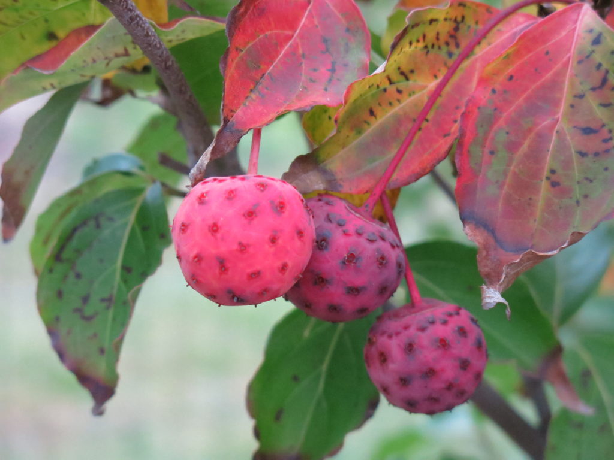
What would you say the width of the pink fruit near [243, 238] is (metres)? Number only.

0.021

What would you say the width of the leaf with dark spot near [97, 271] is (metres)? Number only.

0.024

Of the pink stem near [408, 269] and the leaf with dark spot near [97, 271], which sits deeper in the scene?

leaf with dark spot

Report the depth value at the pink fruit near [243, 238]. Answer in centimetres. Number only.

15.8

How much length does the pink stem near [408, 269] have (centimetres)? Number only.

2.1

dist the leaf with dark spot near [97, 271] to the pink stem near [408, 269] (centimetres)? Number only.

6.8

